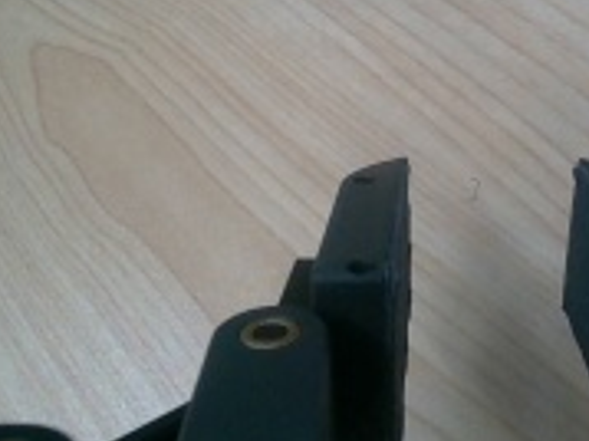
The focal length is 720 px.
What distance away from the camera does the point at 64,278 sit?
163 mm

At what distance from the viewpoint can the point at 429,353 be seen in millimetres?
126

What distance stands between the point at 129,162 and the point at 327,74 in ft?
0.161

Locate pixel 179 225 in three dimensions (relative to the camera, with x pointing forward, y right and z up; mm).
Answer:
(158, -23, -1)

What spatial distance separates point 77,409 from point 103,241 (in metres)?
0.036

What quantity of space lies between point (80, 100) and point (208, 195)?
4.9 cm

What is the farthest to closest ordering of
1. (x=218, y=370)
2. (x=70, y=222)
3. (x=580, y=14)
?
(x=70, y=222)
(x=580, y=14)
(x=218, y=370)

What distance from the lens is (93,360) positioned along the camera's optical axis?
0.495 ft

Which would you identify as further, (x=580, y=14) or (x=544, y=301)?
(x=580, y=14)

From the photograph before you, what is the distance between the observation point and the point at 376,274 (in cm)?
7.4

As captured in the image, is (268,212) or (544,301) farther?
(268,212)

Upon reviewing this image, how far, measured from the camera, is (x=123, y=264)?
6.26 inches

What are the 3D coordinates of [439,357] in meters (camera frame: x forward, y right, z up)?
(0.125, 0.026, -0.024)

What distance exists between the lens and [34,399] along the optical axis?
152mm

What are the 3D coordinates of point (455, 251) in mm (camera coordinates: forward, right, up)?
(133, 31, -6)

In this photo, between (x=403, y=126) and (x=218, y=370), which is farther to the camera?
(x=403, y=126)

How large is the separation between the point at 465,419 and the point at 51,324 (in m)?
0.088

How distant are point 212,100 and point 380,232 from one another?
0.319 feet

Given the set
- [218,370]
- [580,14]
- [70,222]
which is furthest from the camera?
[70,222]

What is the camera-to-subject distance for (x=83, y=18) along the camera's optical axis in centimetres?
20.0

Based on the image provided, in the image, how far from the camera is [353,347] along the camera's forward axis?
0.248 feet

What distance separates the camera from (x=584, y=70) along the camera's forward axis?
0.140 meters
